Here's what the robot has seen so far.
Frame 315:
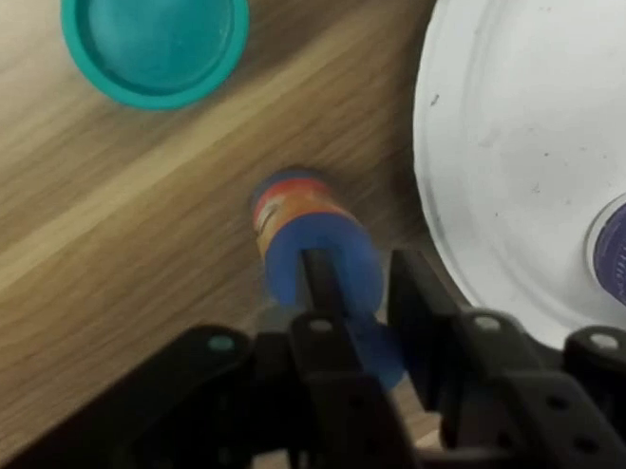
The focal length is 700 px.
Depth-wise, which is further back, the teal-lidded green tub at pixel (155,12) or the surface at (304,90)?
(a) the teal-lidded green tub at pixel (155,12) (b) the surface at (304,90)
b

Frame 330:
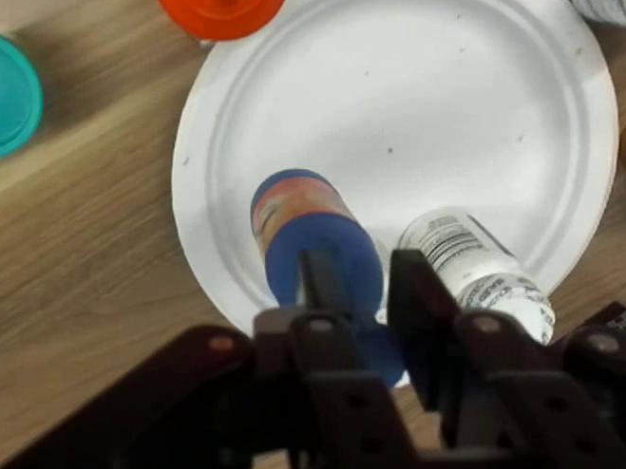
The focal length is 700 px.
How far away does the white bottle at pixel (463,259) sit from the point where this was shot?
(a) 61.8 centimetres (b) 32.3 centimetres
b

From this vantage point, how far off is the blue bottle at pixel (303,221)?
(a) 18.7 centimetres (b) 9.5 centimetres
a

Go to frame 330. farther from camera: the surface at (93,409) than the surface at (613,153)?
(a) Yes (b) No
b

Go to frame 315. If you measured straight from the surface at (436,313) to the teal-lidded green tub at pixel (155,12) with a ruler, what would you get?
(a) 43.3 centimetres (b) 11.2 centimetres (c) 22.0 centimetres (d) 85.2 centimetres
b

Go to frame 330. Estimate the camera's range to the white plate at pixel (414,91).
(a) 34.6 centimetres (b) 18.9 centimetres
a

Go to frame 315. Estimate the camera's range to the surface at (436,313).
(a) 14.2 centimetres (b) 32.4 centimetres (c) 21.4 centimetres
a

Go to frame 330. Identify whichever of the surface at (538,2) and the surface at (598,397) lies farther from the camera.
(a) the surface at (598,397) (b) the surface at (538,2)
b

